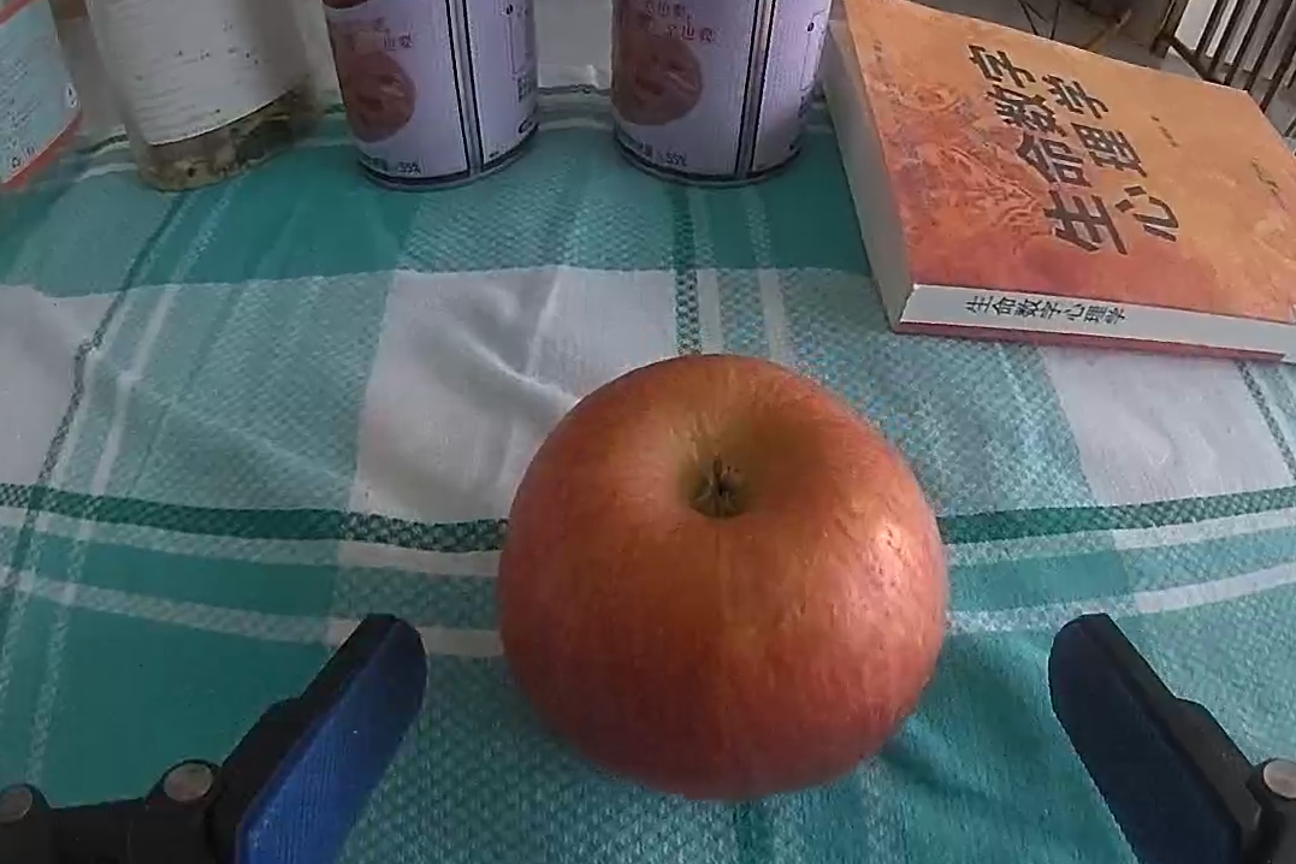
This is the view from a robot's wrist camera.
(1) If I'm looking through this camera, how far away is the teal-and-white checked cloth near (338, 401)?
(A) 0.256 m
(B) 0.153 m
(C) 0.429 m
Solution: (B) 0.153 m
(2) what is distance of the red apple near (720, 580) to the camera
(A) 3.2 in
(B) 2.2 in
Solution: (A) 3.2 in
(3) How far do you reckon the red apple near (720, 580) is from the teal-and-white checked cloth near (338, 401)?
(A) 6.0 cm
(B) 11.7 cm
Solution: (B) 11.7 cm
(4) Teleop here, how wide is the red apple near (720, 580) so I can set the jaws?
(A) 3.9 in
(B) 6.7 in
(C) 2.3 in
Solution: (C) 2.3 in
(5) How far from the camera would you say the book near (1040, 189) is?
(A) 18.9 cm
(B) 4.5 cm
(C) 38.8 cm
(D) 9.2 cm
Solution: (A) 18.9 cm
